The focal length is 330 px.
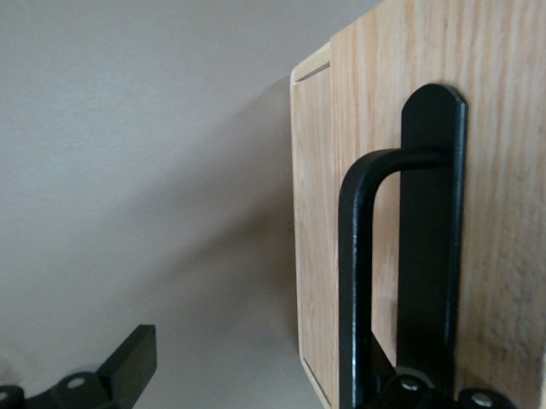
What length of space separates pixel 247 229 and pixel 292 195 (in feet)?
0.203

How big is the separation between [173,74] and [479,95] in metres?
0.281

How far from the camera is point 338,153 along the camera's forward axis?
0.659 feet

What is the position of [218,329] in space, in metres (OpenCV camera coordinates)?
(-0.063, 0.135, 0.370)

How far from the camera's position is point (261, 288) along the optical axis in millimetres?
377

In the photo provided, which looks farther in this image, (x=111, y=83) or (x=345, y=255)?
(x=111, y=83)

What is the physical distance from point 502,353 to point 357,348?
0.143 ft

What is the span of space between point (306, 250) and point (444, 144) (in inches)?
9.18

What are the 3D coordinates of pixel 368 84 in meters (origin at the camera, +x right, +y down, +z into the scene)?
(0.045, -0.061, 0.161)

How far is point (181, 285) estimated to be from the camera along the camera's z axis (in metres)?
0.351

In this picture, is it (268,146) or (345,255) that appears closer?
(345,255)

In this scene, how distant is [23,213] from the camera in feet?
0.985

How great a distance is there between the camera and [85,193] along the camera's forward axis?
1.021 ft

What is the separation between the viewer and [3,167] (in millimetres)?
290

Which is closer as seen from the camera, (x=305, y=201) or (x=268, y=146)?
(x=305, y=201)

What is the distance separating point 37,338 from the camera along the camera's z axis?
320mm

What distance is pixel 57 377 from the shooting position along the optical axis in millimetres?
331

